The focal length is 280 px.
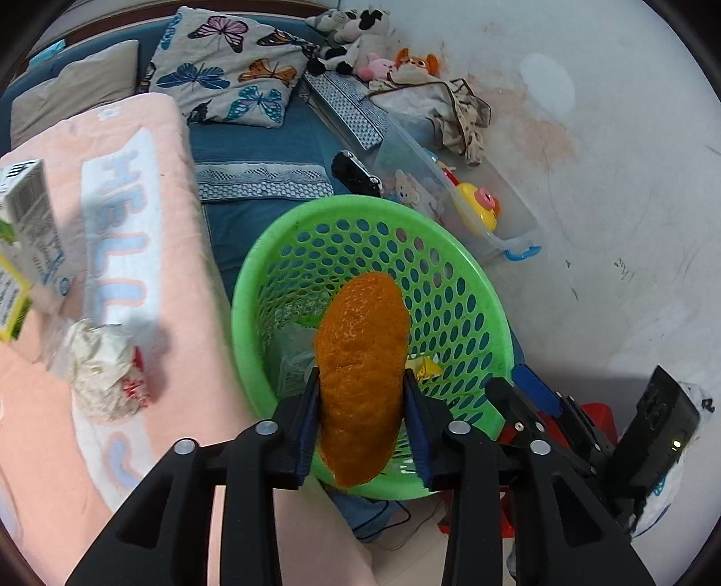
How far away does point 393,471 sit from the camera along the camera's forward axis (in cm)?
18.5

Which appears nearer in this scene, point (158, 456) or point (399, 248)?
point (158, 456)

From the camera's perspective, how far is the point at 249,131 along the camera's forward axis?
0.714 metres

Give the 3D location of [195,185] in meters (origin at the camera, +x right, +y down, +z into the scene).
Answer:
(-0.169, -0.126, 0.229)

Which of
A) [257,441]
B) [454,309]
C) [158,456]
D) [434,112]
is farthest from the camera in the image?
[434,112]

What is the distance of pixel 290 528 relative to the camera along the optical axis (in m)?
0.134

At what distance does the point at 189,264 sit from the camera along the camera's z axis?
181 millimetres

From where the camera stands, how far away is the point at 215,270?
204mm

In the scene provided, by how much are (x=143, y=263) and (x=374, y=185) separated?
62.1 cm

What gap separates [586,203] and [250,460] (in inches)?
32.13

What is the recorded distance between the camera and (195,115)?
0.614 meters

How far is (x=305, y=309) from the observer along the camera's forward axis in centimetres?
40.8

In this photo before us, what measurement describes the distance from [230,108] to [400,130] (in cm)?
57.3

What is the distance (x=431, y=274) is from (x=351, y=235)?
0.109 metres

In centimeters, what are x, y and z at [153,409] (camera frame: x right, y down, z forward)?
(-13.2, 6.5, 13.2)

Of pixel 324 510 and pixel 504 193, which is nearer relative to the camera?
pixel 324 510

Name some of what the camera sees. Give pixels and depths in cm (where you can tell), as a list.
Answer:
- crumpled paper wad [104, 370]
- pink blanket [149, 189]: 18.7 cm
- green mesh basket [253, 280]

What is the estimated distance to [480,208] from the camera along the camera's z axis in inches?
20.57
